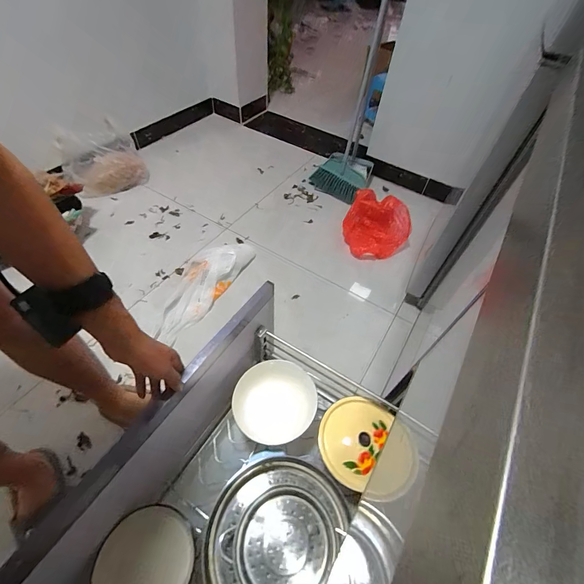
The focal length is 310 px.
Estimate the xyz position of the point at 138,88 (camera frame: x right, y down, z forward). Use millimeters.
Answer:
(-725, -959, 1463)

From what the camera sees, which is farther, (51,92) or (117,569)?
(51,92)

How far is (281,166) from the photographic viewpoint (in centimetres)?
170.5

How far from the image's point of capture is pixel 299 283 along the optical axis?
47.37 inches

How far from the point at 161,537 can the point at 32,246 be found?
22.28 inches

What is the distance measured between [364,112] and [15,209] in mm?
2336

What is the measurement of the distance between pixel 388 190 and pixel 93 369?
149.0 cm

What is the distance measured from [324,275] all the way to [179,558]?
93.9cm

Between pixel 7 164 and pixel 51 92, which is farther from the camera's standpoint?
pixel 51 92

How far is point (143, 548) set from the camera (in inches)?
22.21

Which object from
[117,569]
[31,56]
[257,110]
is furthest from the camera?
[257,110]

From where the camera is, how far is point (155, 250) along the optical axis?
4.146ft

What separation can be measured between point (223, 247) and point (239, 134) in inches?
40.01

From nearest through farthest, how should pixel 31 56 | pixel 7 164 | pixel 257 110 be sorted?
pixel 7 164 < pixel 31 56 < pixel 257 110

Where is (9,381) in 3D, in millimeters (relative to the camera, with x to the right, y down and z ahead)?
(-817, 257, 898)

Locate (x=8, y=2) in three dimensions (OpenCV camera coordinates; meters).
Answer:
(-1.069, -1.091, 1.169)

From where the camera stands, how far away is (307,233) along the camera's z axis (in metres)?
1.409

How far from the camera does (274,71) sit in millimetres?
2332

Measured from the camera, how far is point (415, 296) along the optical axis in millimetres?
1128

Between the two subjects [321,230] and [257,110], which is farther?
[257,110]

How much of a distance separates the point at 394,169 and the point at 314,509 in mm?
1538

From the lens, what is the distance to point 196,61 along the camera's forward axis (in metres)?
1.537

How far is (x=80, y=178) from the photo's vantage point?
55.24 inches
